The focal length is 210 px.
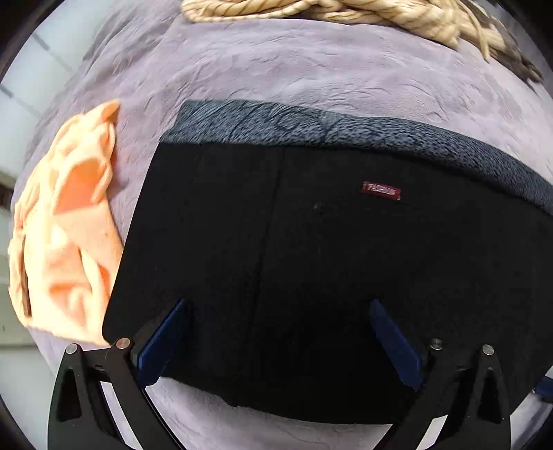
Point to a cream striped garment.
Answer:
(311, 10)

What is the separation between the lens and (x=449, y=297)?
0.102 metres

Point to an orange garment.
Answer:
[69, 225]

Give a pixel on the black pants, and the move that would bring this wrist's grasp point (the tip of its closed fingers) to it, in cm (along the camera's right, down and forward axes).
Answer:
(311, 262), offset (1.9, -2.1, -1.0)

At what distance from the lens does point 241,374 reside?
110mm

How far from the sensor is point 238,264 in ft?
0.417

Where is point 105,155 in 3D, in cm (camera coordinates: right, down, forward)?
(-19.9, -9.6, 17.2)

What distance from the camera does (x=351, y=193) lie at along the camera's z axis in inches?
4.95

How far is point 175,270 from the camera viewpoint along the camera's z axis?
0.435 ft

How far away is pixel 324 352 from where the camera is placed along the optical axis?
4.25 inches

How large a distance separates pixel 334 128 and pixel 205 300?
14.5cm

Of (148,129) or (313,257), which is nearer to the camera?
(313,257)

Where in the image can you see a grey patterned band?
(311, 127)

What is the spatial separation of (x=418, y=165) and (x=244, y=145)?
5.00 inches

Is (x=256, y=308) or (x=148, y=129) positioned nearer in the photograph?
(x=256, y=308)

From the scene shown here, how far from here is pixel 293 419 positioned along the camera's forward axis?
0.339 ft

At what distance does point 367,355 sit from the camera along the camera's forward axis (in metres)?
0.103

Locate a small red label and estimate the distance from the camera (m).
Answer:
(381, 191), 0.123 m

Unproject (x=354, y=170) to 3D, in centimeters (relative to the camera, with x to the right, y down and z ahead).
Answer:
(5.0, -4.4, 12.8)

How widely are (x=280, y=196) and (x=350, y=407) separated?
0.142m

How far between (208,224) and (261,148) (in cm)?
6.5

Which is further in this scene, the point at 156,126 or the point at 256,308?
the point at 156,126

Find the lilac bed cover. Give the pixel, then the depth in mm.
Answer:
[311, 76], 146 mm
